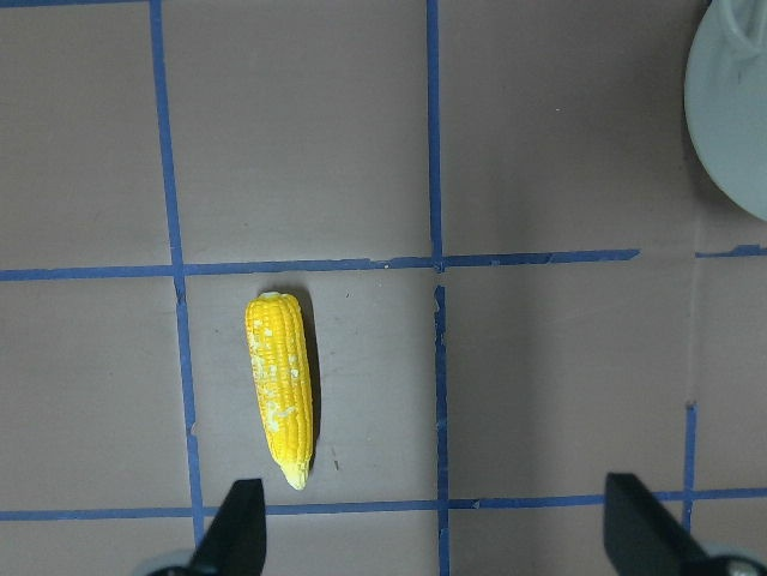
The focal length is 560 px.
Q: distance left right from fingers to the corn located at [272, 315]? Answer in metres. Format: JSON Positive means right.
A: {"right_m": -0.112}
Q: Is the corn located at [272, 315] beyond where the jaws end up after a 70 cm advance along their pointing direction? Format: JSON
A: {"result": false}
